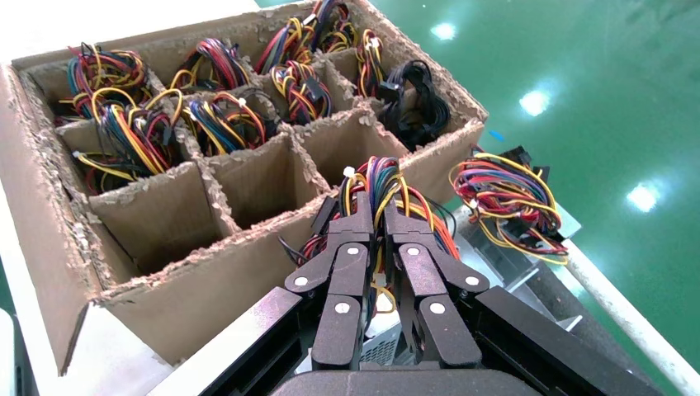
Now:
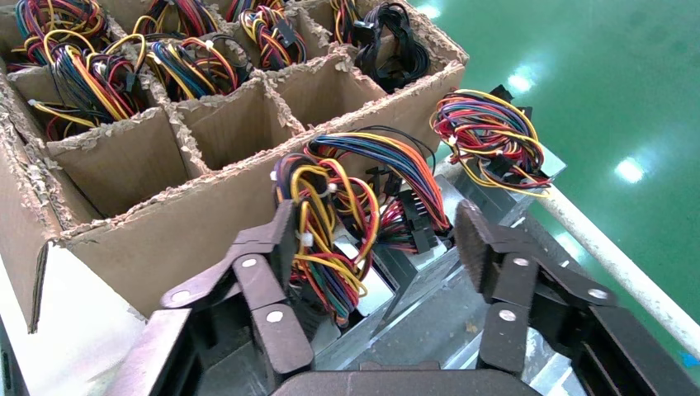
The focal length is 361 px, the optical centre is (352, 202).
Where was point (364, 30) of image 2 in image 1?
[389, 91]
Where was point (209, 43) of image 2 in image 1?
[241, 101]
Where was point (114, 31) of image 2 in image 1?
[153, 85]
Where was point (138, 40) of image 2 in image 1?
[175, 95]
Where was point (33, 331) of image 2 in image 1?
[63, 374]
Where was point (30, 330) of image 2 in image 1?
[61, 373]
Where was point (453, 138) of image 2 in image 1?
[474, 202]
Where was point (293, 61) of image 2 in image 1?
[319, 114]
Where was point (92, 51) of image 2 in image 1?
[133, 106]
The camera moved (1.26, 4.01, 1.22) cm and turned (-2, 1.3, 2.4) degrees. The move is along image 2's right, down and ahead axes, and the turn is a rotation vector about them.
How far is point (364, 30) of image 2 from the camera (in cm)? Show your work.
In image 1: (389, 91)
Lens distortion: small
Corrected for the turn = (389, 91) rotated by (2, -1.3, -2.4) degrees = (376, 76)
Disparity in y = 76 - 30 = 46 px
Pixels from centre = 76 - 202 = -126 px
Depth = (focal length · move down - pixels from centre · move ahead) / disparity = (361 · 4.01 - (-126) · 1.22) / 46 = (1447.61 - (-153.72)) / 46 = 1601.33 / 46 = 34.8 cm
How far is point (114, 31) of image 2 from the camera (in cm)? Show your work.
In image 1: (153, 85)
Lens distortion: small
Corrected for the turn = (153, 85) rotated by (2, -1.3, -2.4) degrees = (135, 78)
Disparity in y = 78 - 31 = 47 px
Pixels from centre = 78 - 202 = -124 px
Depth = (focal length · move down - pixels from centre · move ahead) / disparity = (361 · 4.01 - (-124) · 1.22) / 47 = (1447.61 - (-151.28)) / 47 = 1598.89 / 47 = 34.0 cm
